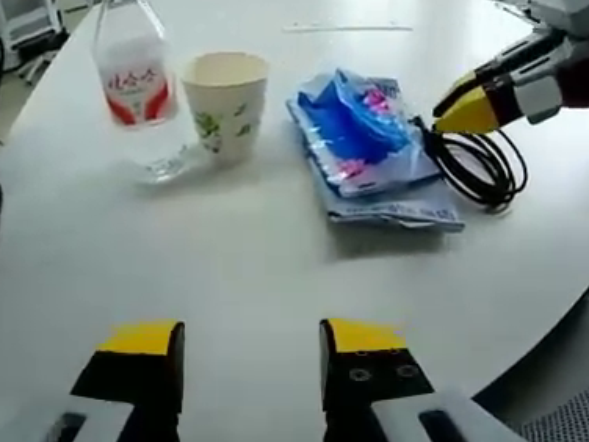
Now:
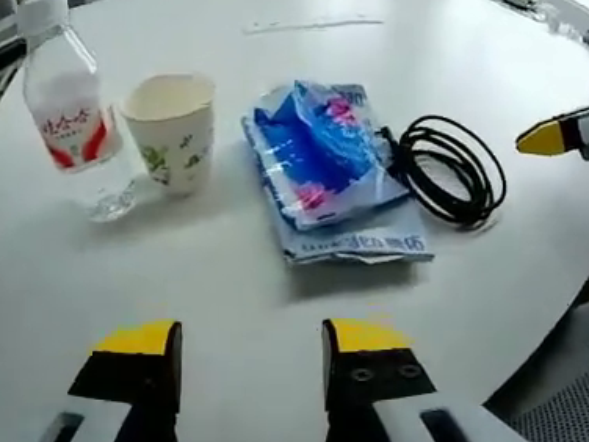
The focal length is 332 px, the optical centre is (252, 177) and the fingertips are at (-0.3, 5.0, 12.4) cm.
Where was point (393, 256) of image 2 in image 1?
[428, 222]
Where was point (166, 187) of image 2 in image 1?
[216, 154]
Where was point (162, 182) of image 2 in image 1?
[212, 150]
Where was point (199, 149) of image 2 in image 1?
[251, 119]
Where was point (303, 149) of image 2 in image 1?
[344, 129]
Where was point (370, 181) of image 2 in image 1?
[406, 155]
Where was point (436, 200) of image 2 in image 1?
[464, 182]
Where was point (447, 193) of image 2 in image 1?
[474, 176]
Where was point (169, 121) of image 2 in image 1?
[228, 88]
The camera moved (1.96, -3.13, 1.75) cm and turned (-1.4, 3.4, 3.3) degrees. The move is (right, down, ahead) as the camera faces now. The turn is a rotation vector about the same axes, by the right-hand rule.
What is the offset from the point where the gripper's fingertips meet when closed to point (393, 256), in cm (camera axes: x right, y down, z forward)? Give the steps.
Match in image 1: (428, 222)
Lens distortion: large, but it has little effect on this depth
Corrected for the turn = (428, 222) rotated by (1.4, -3.4, -3.3) degrees = (405, 203)
Parallax in y = 203 - 256 = -53 px
Pixels from centre = 203 - 177 = 26 px
Depth = (focal length · move down - pixels from centre · move ahead) / parallax = (332 · (-3.13) - 26 · 1.75) / (-53) = (-1039.16 - 45.5) / (-53) = -1084.66 / (-53) = 20.5 cm
Right of the camera ≈ 9.6 cm
Down from the camera ≈ 5.3 cm
From the fingertips = (right, down, depth) - fingertips = (9.6, 5.3, 20.5) - (-0.3, 5.0, 12.4) = (9.9, 0.3, 8.1) cm
Between the fingers? no
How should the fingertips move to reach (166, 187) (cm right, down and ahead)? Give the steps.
Match in image 1: (216, 154)
Lens distortion: small
Corrected for the turn = (216, 154) rotated by (1.4, -3.4, -3.3) degrees = (194, 148)
Parallax in y = 148 - 187 = -39 px
Pixels from centre = 148 - 177 = -29 px
Depth = (focal length · move down - pixels from centre · move ahead) / parallax = (332 · (-3.13) - (-29) · 1.75) / (-39) = (-1039.16 - (-50.75)) / (-39) = -988.41 / (-39) = 25.3 cm
Right of the camera = (x - centre x) · depth / focal length = (166 - 252) · 25.3 / 332 = -6.6 cm
Down from the camera = (y - centre y) · depth / focal length = (187 - 177) · 25.3 / 332 = 0.8 cm
From the fingertips = (right, down, depth) - fingertips = (-6.6, 0.8, 25.3) - (-0.3, 5.0, 12.4) = (-6.3, -4.2, 12.9) cm
Between the fingers? no
